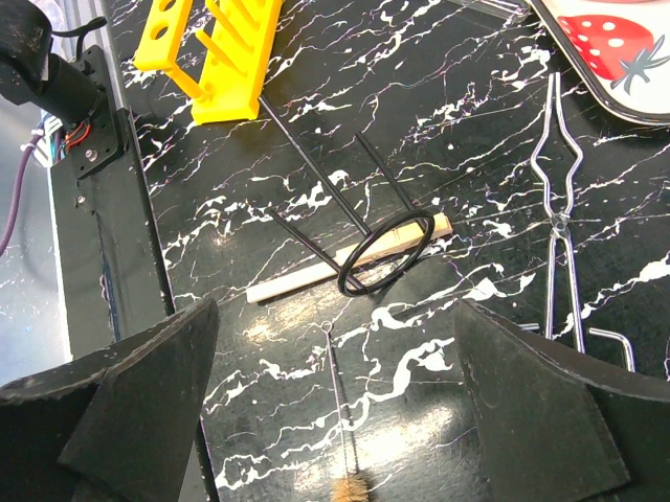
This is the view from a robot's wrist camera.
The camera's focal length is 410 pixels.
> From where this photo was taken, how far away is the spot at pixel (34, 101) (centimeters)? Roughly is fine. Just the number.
45
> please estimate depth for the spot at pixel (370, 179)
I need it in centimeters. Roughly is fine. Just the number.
35
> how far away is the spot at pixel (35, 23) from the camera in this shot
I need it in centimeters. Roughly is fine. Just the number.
41
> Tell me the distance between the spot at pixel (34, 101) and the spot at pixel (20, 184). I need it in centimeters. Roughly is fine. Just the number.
13
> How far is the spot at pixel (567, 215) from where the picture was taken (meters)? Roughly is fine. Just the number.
0.29
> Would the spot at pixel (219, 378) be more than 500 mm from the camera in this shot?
no
